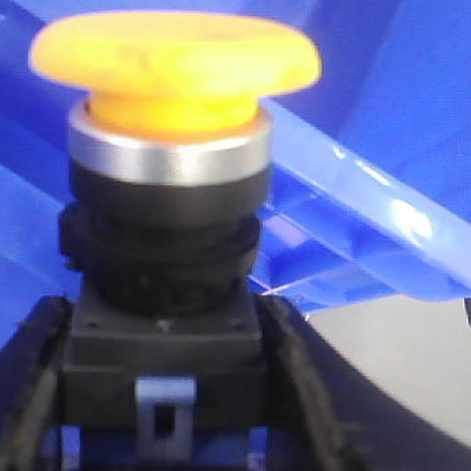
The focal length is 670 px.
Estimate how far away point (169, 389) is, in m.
0.099
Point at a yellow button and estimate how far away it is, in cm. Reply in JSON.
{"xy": [167, 75], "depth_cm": 8.7}
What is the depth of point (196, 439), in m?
0.104
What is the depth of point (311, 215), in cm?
16.9
